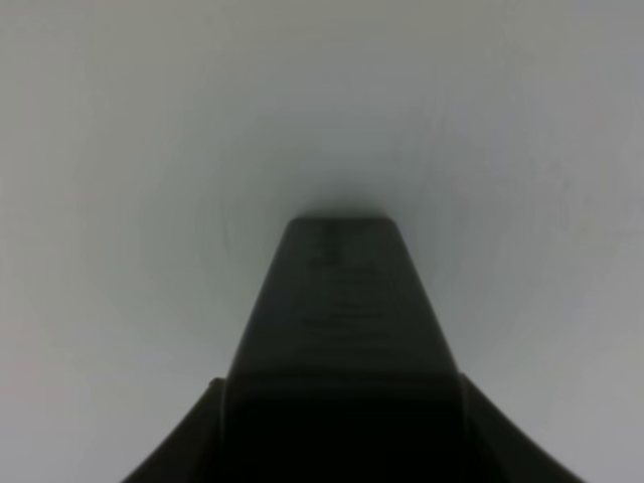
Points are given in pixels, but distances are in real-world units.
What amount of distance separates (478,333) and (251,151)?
3.00 inches

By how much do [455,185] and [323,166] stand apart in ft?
0.11

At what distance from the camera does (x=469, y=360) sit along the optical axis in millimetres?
165

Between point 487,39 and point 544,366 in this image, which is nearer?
point 487,39

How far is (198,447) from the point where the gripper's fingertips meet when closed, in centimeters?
4.0

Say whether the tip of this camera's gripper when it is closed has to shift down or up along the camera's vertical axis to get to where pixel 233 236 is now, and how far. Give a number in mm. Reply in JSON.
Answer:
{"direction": "up", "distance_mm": 32}

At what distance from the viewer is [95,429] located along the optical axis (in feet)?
0.53

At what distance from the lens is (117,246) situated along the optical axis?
0.15 metres

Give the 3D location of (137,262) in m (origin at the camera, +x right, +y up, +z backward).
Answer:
(-0.046, -0.004, -0.149)

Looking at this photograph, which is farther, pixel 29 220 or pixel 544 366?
pixel 544 366

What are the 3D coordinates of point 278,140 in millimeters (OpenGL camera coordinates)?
(-12, 24, -143)

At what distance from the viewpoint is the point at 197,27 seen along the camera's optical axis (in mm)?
135

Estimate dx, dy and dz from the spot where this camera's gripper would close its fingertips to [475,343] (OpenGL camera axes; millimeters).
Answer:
(36, 4, -40)

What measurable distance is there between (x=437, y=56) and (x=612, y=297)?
79 mm

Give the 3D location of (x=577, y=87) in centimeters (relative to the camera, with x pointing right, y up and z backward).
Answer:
(6.0, 3.8, -14.8)

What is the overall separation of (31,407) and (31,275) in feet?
0.12

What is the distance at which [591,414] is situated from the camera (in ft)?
0.57

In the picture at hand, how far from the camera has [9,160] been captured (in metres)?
0.14

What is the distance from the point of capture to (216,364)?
15.9 centimetres

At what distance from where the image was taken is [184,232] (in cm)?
14.8

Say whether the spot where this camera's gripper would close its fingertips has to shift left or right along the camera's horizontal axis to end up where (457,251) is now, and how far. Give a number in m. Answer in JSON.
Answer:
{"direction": "right", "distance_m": 0.030}

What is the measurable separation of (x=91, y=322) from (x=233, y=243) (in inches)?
1.59

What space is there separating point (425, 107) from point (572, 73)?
0.04m

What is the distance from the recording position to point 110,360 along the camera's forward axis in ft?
0.51
